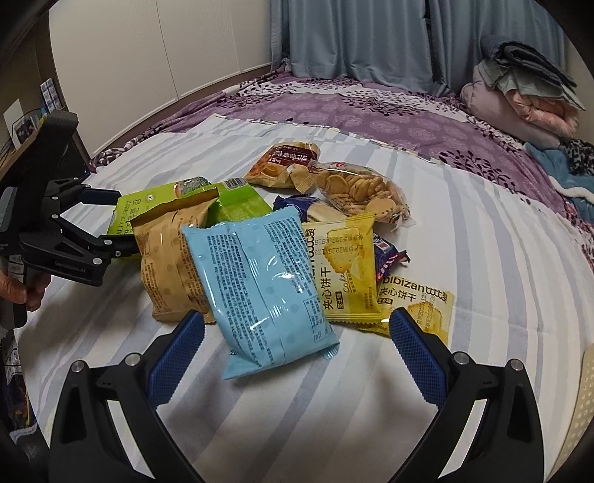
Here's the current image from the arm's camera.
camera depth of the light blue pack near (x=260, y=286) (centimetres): 12.6
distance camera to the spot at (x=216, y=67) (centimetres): 80.0
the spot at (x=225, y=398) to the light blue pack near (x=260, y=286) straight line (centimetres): 8.2
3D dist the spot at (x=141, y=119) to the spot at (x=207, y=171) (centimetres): 63.2
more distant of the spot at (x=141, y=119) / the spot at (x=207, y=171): spot at (x=141, y=119)
